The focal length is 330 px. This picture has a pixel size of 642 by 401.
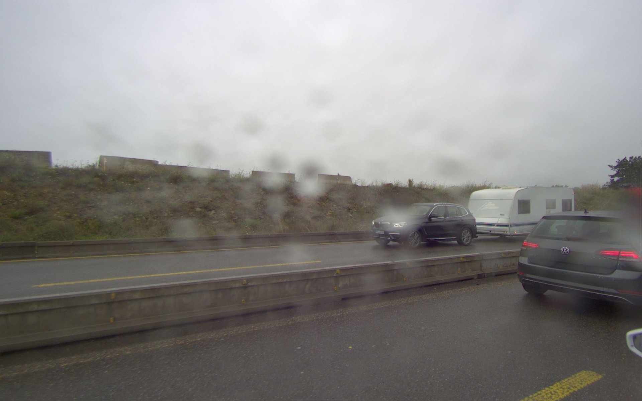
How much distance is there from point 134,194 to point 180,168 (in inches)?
166

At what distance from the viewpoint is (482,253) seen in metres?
7.13

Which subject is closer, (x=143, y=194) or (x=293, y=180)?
(x=143, y=194)

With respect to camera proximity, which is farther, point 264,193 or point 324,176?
point 324,176

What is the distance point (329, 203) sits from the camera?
907 inches

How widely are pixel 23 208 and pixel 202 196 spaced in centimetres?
734

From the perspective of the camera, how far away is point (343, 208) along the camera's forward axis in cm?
2367

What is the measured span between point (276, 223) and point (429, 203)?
674 inches

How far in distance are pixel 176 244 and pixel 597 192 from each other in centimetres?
6116

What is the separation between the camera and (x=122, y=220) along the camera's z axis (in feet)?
48.0

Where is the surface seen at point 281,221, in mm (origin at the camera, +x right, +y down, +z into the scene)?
(-2331, 986, 18045)

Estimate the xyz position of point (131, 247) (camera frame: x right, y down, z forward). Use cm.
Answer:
(-593, 131, 1018)

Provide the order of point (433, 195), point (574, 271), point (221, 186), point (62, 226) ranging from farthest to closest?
1. point (433, 195)
2. point (221, 186)
3. point (62, 226)
4. point (574, 271)

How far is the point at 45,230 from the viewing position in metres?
11.5

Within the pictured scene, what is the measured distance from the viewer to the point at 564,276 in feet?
14.5

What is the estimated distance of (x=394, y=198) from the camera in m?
28.3

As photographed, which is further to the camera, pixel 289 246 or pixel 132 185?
pixel 132 185

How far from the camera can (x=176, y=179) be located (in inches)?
729

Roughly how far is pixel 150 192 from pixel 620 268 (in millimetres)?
18239

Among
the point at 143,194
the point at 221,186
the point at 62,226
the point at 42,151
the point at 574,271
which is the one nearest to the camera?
the point at 574,271

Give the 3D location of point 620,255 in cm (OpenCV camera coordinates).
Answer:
(356, 60, 395)

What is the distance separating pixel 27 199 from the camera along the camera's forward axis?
13864 millimetres

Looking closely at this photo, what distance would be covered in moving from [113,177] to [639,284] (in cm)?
1958
